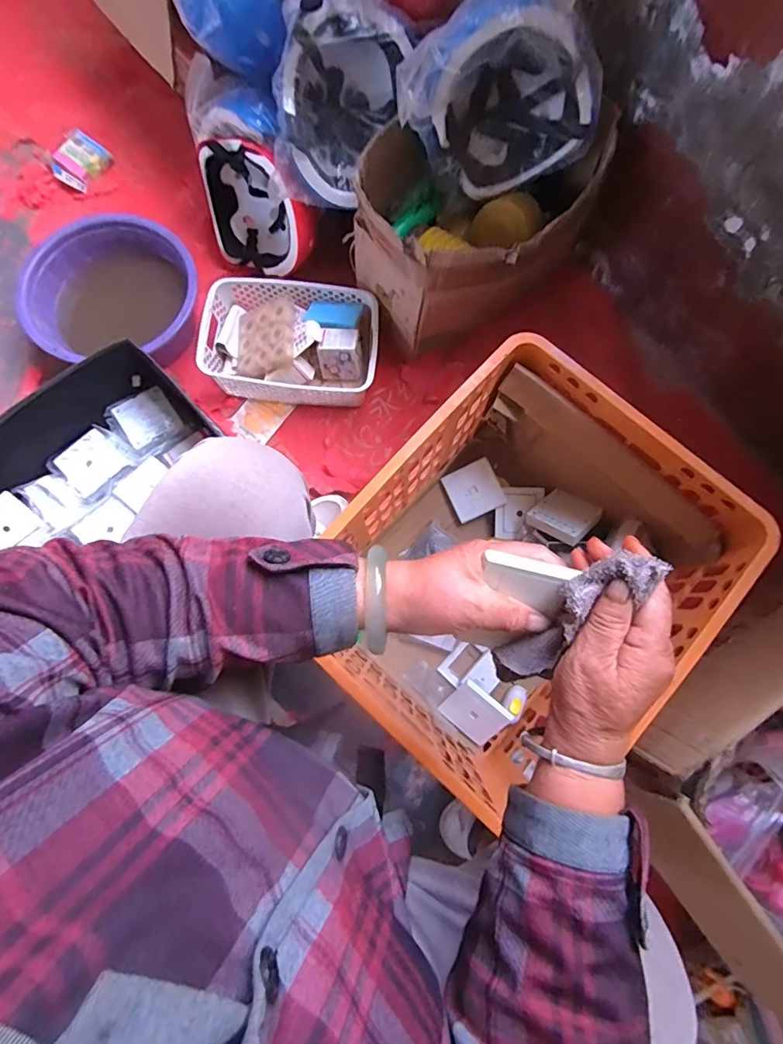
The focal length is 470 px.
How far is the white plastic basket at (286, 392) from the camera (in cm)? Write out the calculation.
Opposite edges: (196, 343), (378, 342)
Physical size ≈ 32.5 cm
Size in pixels = √((378 - 196)² + (343 - 342)²) = 182 px
Depth = focal length × physical size / size in pixels = 470 × 32.5 / 182 = 83.9 cm
